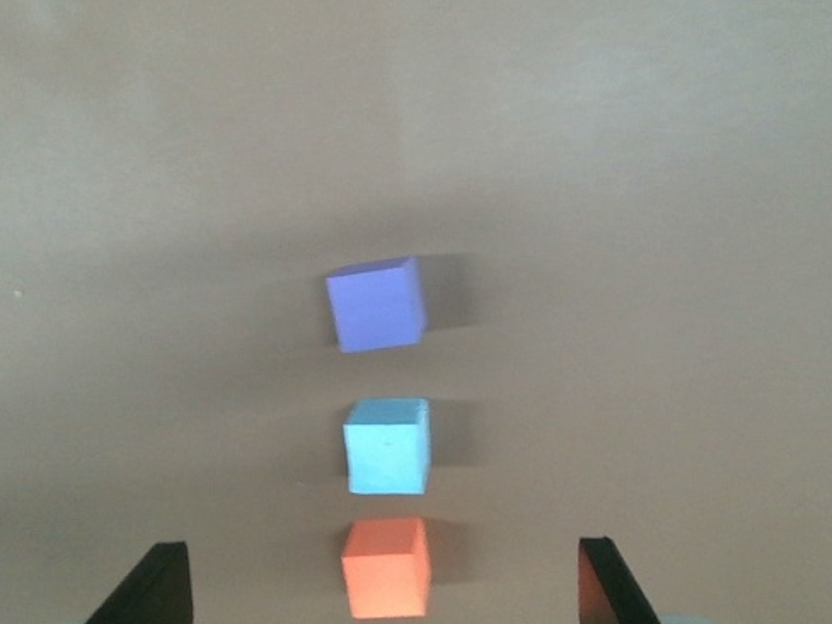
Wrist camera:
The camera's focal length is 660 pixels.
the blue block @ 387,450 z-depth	53 centimetres
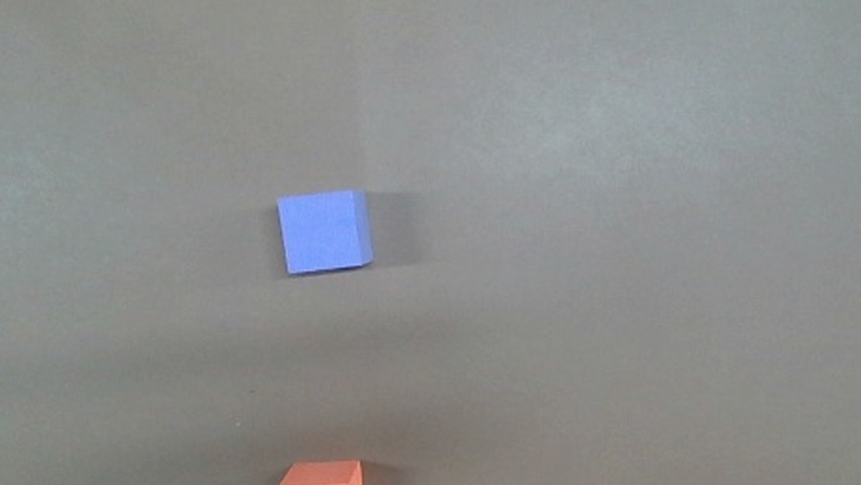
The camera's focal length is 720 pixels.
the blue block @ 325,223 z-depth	57 centimetres
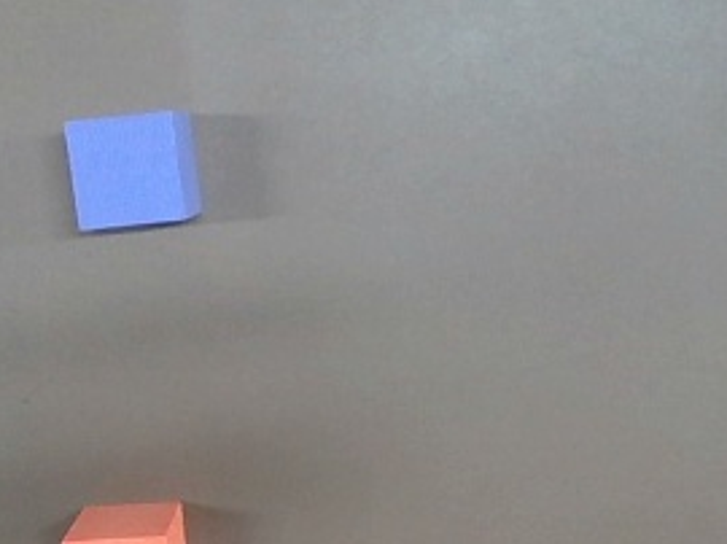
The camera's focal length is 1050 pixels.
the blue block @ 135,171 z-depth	57 centimetres
